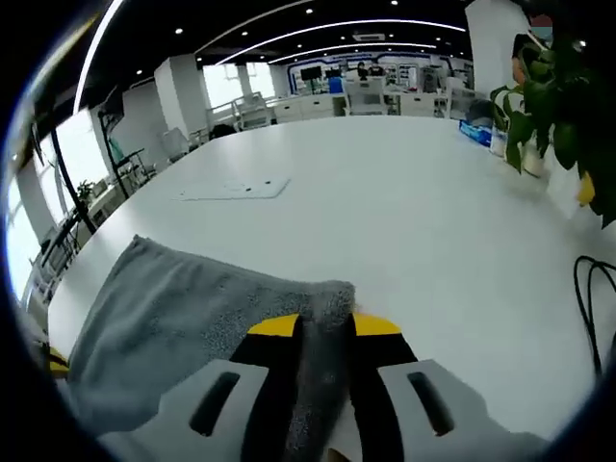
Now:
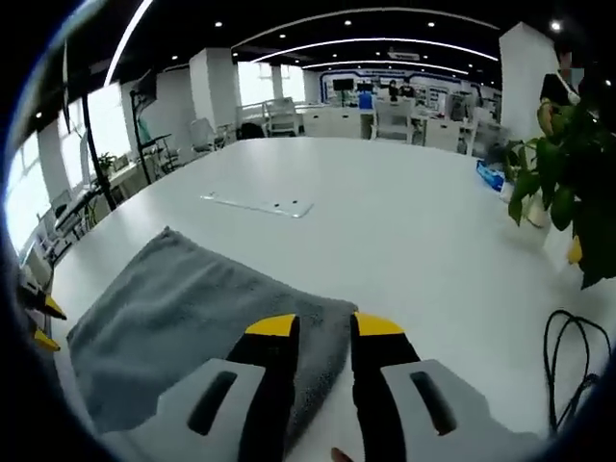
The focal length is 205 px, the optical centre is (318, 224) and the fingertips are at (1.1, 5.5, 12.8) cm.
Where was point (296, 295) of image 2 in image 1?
[277, 287]
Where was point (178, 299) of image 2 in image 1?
[147, 313]
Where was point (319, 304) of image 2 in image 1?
[305, 292]
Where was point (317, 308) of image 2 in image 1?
[303, 297]
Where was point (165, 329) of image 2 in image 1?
[136, 350]
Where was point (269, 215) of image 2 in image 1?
[242, 201]
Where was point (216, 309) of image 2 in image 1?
[184, 317]
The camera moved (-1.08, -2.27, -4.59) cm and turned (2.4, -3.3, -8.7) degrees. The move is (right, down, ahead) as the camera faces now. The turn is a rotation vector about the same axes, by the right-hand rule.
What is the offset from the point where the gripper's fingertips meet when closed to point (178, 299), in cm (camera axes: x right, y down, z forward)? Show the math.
In image 1: (147, 313)
Lens distortion: too large to triangulate
Depth ≈ 19.8 cm
Right of the camera ≈ -17.4 cm
Down from the camera ≈ 9.4 cm
From the fingertips = (right, down, depth) − fingertips = (-17.4, 9.4, 19.8) − (1.1, 5.5, 12.8) = (-18.5, 3.9, 7.0) cm
Would the fingertips close on that exact spot? no
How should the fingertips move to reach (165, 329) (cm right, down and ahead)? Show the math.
In image 1: (136, 350)
Lens distortion: too large to triangulate
Depth ≈ 16.2 cm
Right of the camera ≈ -17.7 cm
Down from the camera ≈ 12.1 cm
From the fingertips = (right, down, depth) − fingertips = (-17.7, 12.1, 16.2) − (1.1, 5.5, 12.8) = (-18.8, 6.6, 3.4) cm
Would the fingertips close on that exact spot? no
